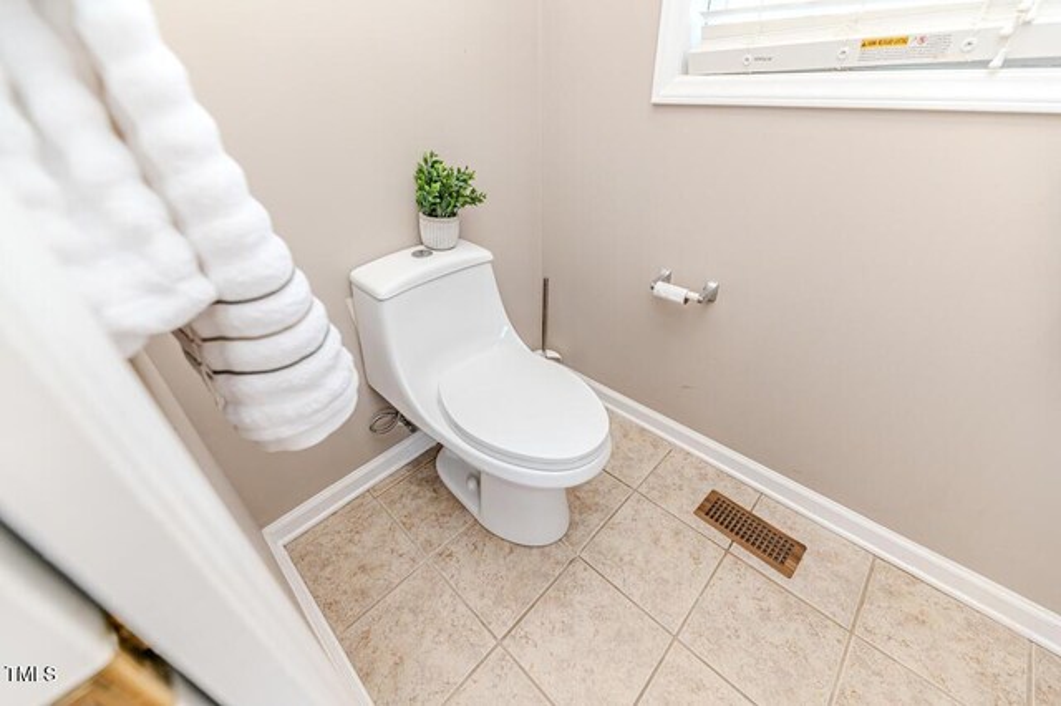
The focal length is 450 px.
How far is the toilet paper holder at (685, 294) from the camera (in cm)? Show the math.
Endpoints: (651, 281), (717, 298)
Real size ≈ 19.7 cm
Apparent size = sqrt((717 - 651)^2 + (298 - 281)^2) = 68 px
Distance from the camera = focal length * real size / apparent size = 450 * 19.7 / 68 = 130.4 cm
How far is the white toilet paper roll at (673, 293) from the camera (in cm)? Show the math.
Endpoints: (652, 288), (689, 300)
Real size ≈ 11.8 cm
Apparent size = sqrt((689 - 652)^2 + (300 - 288)^2) = 39 px
Distance from the camera = focal length * real size / apparent size = 450 * 11.8 / 39 = 136.2 cm
